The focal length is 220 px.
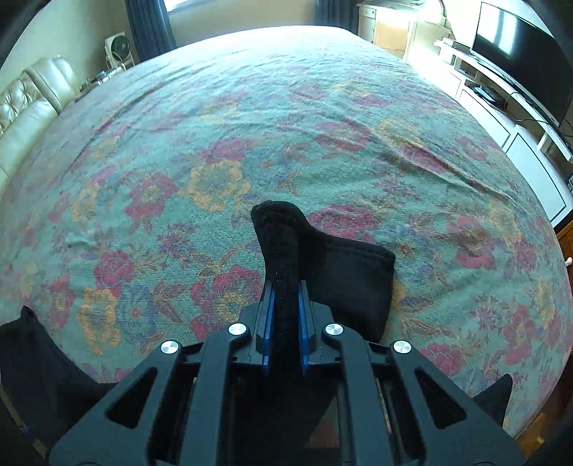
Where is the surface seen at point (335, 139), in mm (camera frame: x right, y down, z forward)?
(60, -114, 253)

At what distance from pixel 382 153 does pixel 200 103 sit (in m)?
0.333

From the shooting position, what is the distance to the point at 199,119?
30.9 centimetres

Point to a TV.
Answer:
(519, 47)

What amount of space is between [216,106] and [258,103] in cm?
7.5

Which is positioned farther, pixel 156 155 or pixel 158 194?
pixel 156 155

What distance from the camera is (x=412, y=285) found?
16.0cm

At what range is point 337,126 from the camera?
10.54 inches

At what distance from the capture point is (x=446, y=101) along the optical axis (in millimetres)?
338

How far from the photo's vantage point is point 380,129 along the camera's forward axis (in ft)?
0.864

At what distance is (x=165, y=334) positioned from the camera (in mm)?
150

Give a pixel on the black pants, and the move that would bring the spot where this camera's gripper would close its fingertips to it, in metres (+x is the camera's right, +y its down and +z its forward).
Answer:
(344, 272), offset (0.043, -0.005, 0.037)

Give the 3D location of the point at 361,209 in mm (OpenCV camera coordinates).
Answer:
(70, -21, 199)

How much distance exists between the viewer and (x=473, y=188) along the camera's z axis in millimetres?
206

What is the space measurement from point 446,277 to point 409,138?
0.196 meters

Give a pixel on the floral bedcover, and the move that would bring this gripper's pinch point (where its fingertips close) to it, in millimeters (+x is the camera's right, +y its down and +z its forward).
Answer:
[251,143], offset (-46, -146, 129)

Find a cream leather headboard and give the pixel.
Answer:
[22, 104]

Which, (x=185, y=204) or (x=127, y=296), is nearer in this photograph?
(x=127, y=296)

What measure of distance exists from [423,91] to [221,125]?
17.38 inches

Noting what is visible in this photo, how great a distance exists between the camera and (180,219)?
207 mm

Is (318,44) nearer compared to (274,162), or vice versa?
(274,162)
